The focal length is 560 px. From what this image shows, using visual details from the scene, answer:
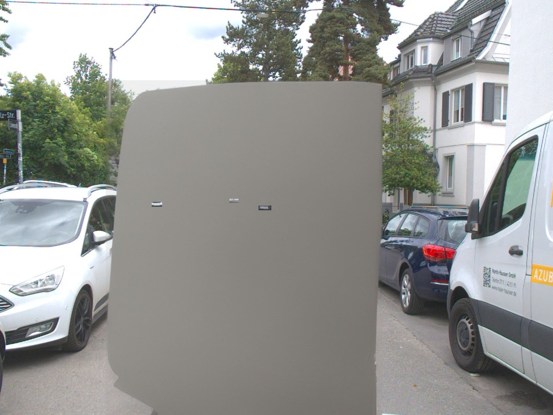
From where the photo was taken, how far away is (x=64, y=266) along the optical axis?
18.1ft

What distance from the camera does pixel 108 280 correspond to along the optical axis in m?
6.64

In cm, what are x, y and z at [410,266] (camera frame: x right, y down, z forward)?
(203, 85, 850)

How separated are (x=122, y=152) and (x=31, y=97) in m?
6.57

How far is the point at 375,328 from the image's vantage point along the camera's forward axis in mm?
7151

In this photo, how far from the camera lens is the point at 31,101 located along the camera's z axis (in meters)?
27.2

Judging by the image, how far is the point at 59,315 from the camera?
5.29m

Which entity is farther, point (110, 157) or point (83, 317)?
point (110, 157)

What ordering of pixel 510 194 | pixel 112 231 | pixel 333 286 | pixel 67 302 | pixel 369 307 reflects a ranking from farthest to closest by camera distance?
pixel 333 286
pixel 369 307
pixel 112 231
pixel 67 302
pixel 510 194

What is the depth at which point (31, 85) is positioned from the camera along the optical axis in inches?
1075

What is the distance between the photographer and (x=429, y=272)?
7.59m

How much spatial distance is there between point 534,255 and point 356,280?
7.00 metres

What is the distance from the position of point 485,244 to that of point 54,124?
24886mm

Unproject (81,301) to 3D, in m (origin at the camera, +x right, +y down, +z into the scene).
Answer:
(-1.99, 0.91, 5.69)

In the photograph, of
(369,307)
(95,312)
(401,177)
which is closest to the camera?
(95,312)

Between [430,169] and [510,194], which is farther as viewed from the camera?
[430,169]

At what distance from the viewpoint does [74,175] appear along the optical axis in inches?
1088

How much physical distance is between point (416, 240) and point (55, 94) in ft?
78.0

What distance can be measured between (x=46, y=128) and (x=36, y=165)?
177cm

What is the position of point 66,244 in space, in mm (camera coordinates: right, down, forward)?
(-2265, 378, 5988)

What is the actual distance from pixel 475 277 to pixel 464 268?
39cm

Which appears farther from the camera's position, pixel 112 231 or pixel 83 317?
pixel 112 231

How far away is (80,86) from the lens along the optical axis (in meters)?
64.9
